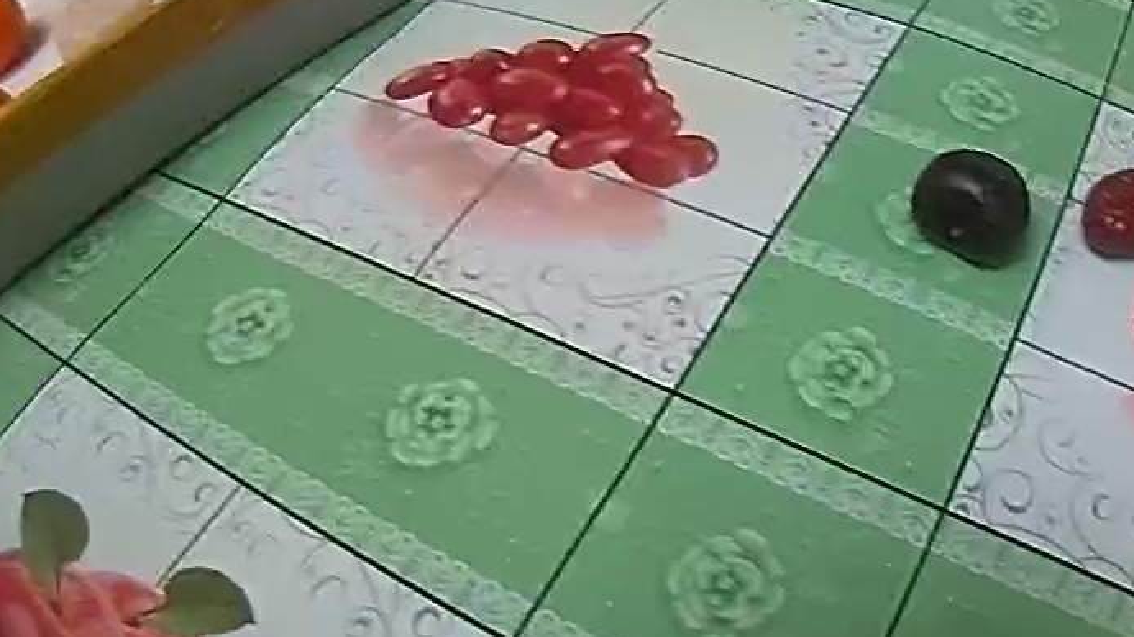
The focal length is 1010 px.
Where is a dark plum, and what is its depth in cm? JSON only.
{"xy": [972, 209], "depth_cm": 20.7}
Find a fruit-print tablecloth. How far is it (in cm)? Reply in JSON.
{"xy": [722, 403], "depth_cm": 20.0}
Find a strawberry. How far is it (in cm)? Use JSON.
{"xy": [1133, 214], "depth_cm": 21.3}
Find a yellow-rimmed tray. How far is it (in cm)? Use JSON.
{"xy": [99, 107], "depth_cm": 21.0}
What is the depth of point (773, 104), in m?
0.248
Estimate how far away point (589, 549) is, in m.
0.182
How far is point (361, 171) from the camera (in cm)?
23.8
